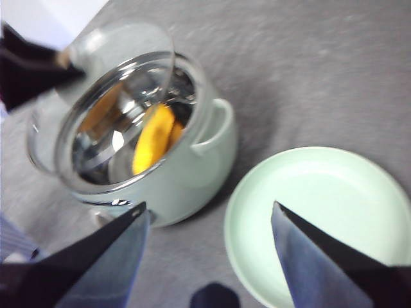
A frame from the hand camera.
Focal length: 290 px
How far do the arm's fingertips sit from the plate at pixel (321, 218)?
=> 254 millimetres from the fingertips.
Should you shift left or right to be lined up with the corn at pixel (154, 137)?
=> Should be left.
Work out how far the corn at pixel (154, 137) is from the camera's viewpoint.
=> About 421 millimetres from the camera.
